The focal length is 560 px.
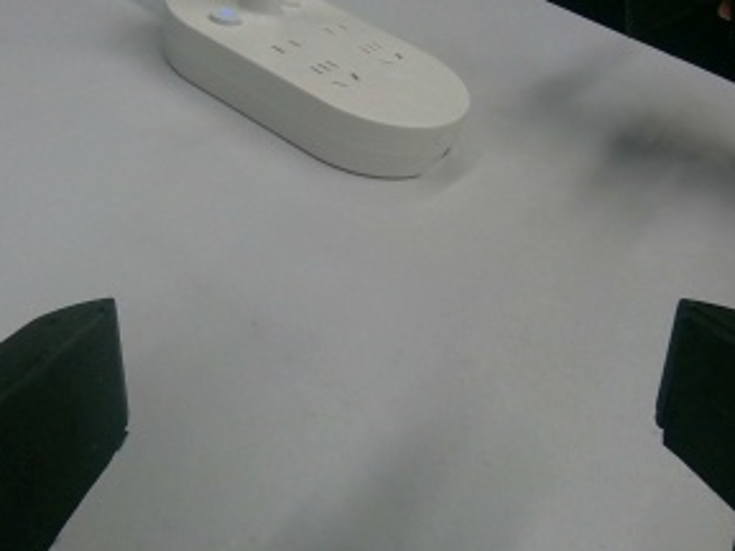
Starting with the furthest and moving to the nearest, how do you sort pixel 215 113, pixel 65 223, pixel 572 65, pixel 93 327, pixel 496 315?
pixel 572 65
pixel 215 113
pixel 496 315
pixel 65 223
pixel 93 327

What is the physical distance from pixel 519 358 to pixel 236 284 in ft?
0.369

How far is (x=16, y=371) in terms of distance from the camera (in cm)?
6.3

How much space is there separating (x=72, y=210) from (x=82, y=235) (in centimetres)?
1.5

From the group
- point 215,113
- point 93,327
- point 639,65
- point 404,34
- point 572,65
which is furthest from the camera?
point 639,65

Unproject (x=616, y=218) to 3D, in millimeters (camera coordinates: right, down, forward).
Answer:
(134, -31, 306)

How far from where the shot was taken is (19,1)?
1.004ft

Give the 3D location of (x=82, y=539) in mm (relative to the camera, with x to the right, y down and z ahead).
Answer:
(-73, 68, 136)

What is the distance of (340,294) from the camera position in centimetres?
21.7

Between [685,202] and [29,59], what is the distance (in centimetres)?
37.0

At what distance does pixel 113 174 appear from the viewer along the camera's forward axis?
0.230m

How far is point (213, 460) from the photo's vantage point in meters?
0.159

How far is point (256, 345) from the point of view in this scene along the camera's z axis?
19.0 cm

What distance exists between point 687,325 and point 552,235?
203 millimetres

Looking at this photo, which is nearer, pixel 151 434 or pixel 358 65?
pixel 151 434

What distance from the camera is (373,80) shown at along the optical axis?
0.277m

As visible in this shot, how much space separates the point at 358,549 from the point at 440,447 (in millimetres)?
44

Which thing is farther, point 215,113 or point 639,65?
point 639,65

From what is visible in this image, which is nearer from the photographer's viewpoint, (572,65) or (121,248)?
(121,248)

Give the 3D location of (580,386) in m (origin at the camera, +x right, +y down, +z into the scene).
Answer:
(0.081, 0.043, 0.216)

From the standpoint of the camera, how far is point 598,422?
0.677 ft

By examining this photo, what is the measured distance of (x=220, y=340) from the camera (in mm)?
188

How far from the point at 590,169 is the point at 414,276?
165mm
